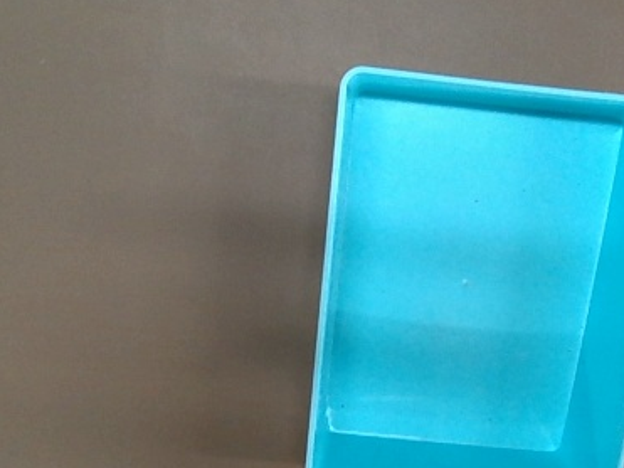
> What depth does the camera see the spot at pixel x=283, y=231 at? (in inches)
21.7 inches
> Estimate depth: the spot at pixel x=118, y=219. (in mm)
557 millimetres
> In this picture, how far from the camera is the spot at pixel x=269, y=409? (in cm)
57.9 centimetres
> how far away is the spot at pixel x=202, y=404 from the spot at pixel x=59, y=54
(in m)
0.314 metres
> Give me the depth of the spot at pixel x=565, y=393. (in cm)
56.2 centimetres
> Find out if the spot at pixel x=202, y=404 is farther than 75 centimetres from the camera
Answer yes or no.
no
